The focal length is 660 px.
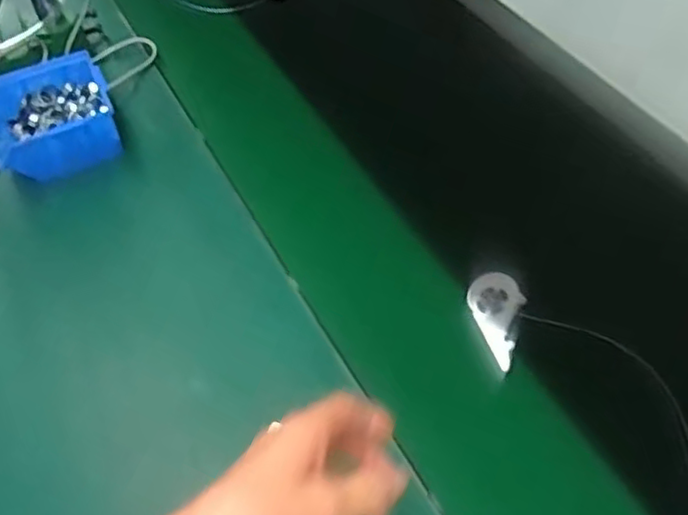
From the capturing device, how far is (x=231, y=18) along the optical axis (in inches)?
34.70

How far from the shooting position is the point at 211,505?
0.277m

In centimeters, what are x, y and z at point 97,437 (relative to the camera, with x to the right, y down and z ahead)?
(-28.7, 21.0, 74.3)

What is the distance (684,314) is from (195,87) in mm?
639

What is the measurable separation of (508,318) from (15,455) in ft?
1.745

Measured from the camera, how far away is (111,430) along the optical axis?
751 mm

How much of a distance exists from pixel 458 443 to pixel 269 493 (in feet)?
0.906

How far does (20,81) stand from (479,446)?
1.902ft

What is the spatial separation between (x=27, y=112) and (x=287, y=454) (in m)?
0.544

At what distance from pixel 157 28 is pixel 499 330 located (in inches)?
22.47

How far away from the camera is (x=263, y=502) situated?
0.282m

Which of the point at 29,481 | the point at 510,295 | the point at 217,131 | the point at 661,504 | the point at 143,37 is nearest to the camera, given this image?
the point at 661,504

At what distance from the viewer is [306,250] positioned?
3.197 ft

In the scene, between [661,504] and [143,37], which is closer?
[661,504]

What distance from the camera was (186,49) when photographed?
838 mm

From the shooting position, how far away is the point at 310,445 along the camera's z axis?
12.13 inches

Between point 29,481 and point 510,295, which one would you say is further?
point 29,481

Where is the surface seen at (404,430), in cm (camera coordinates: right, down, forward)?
(4.8, 13.9, 52.8)

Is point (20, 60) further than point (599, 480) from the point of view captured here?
Yes

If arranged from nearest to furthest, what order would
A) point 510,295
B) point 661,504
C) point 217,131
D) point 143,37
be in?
point 661,504, point 510,295, point 143,37, point 217,131

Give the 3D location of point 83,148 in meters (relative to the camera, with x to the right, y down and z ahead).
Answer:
(-0.262, -0.109, 0.654)

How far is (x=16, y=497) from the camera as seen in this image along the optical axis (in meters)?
0.696

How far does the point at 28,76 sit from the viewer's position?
68.8 cm
